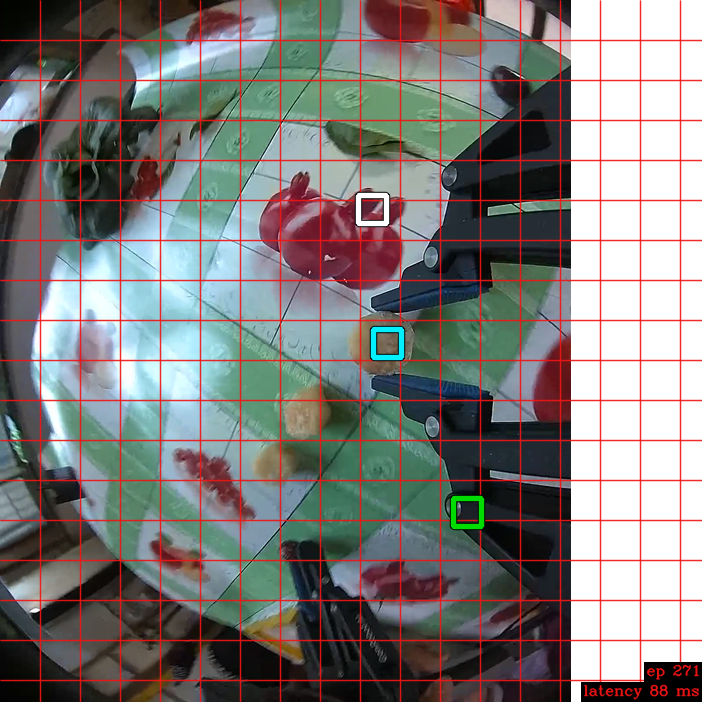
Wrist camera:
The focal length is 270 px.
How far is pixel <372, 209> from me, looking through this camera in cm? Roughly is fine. 13 centimetres
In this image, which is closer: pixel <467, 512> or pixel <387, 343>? pixel <467, 512>
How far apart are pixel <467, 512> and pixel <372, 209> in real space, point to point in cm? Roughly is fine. 14 centimetres
